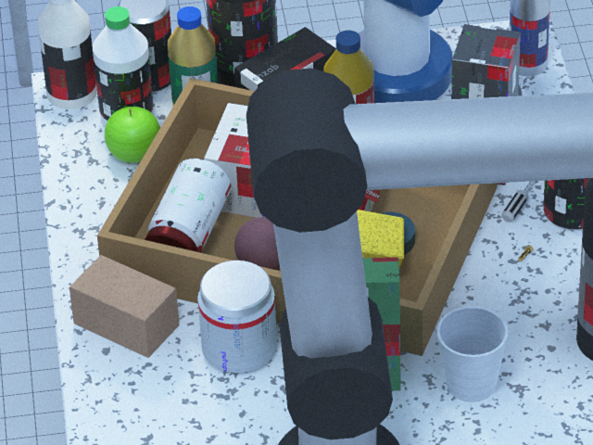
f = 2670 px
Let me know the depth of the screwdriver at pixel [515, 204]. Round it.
Approx. 3.2 meters.
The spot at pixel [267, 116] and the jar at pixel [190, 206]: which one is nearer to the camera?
The spot at pixel [267, 116].
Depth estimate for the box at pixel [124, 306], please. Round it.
Approx. 3.1 meters.
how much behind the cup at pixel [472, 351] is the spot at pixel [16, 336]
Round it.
Approx. 1.3 meters.
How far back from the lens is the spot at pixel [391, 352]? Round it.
Approx. 3.0 meters.
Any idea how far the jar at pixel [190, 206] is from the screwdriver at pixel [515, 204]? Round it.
Approx. 0.4 meters.
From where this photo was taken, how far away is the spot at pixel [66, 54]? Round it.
Approx. 3.3 meters.
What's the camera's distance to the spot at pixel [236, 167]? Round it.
Approx. 3.2 meters.
